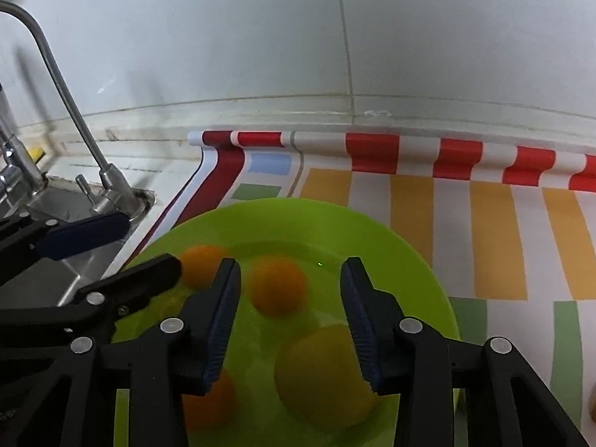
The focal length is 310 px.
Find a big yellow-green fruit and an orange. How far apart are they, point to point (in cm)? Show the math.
Big yellow-green fruit: at (321, 386), depth ≈ 10.4 cm
Orange: at (278, 285), depth ≈ 16.6 cm
Gap in the image plane ≈ 3.0 cm
Depth gap = 16.6 − 10.4 = 6.2 cm
Distance = √(gap in the image plane² + depth gap²) = √(3.0² + 6.2²) = 6.9 cm
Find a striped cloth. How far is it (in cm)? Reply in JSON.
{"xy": [516, 241], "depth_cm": 17.9}
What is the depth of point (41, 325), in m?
0.076
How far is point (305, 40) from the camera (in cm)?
22.8
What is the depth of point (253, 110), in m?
0.287
